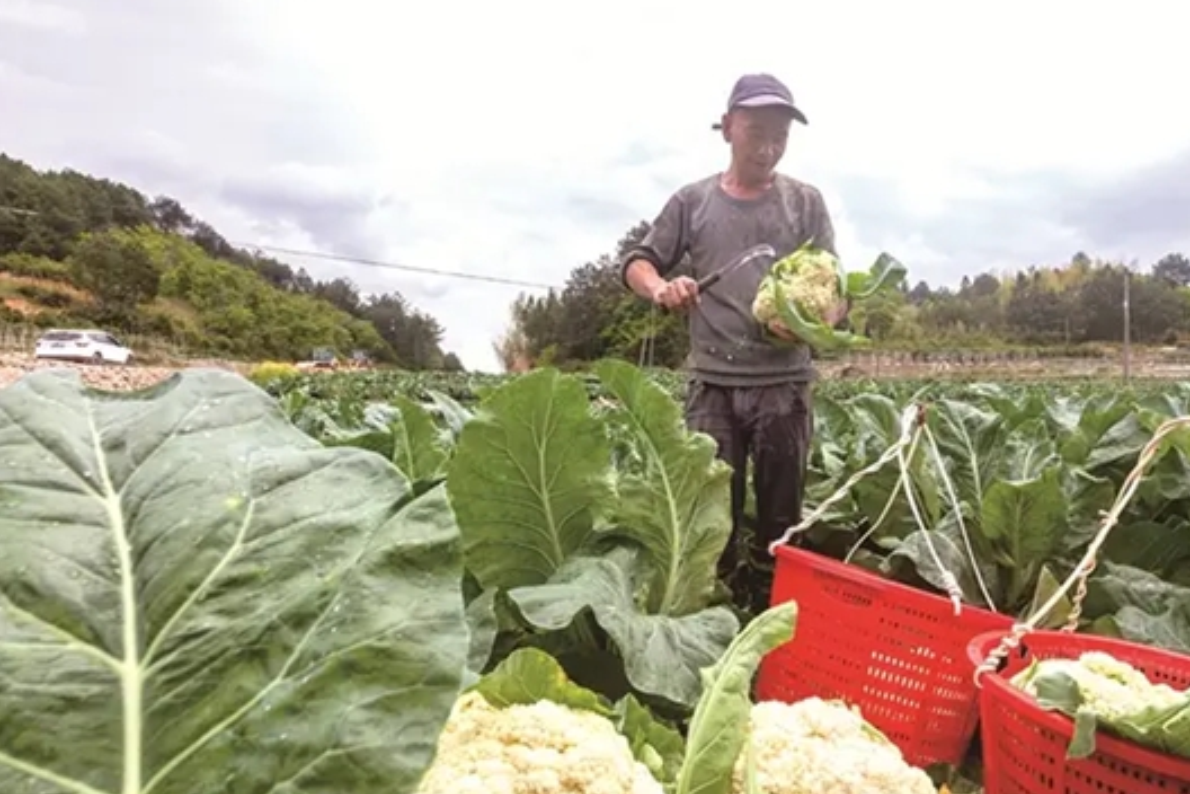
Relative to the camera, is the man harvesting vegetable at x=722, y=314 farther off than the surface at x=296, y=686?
yes
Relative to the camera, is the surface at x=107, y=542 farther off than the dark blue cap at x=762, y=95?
no
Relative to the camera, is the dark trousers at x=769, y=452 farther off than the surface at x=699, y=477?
yes
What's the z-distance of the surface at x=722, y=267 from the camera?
412.5cm
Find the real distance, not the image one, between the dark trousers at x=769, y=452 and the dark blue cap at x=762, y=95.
103.4cm
